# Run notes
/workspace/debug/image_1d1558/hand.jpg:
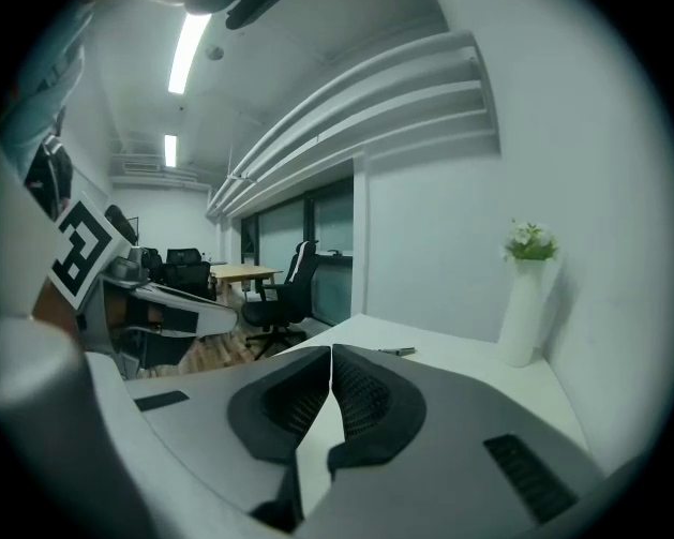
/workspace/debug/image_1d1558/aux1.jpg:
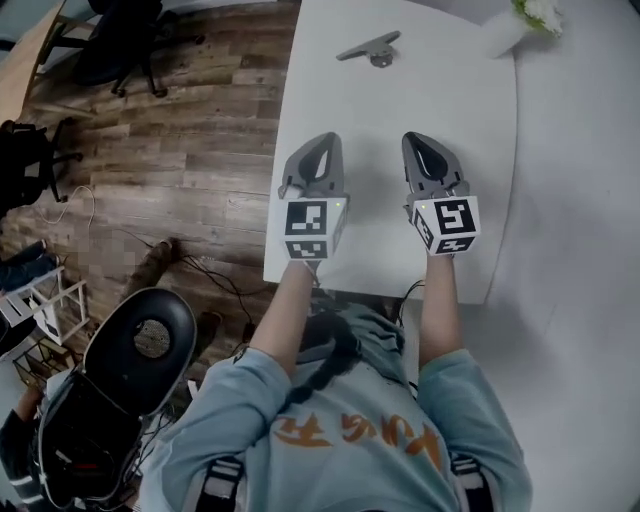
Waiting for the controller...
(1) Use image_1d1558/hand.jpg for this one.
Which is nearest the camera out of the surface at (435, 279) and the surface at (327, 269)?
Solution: the surface at (435, 279)
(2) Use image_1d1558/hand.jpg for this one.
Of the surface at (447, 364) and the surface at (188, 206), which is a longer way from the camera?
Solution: the surface at (188, 206)
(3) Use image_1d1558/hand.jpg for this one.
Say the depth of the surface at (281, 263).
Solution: 2.56 m
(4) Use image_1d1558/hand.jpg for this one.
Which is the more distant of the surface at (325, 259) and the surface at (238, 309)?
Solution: the surface at (238, 309)
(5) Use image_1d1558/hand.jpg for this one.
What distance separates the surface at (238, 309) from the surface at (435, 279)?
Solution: 2.79 m
